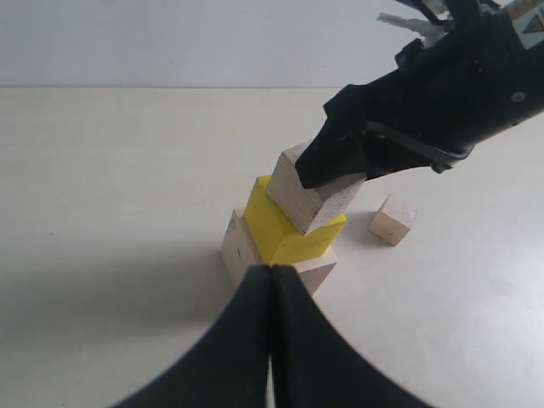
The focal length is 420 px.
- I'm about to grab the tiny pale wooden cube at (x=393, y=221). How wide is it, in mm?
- Best guess: 42 mm.
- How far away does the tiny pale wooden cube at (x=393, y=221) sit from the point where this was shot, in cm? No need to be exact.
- Roughly 51 cm.
